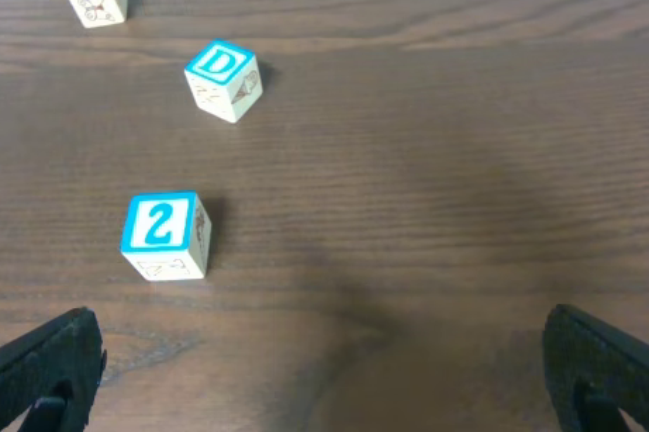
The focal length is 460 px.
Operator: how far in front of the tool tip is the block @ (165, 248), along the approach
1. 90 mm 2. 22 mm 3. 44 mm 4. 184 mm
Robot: 1
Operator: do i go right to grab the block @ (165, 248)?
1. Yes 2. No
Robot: 2
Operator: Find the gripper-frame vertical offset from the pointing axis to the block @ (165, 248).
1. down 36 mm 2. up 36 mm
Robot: 1
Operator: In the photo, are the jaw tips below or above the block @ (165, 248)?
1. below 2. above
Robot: 1
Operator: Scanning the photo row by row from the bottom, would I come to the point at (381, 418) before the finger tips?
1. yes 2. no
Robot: 1
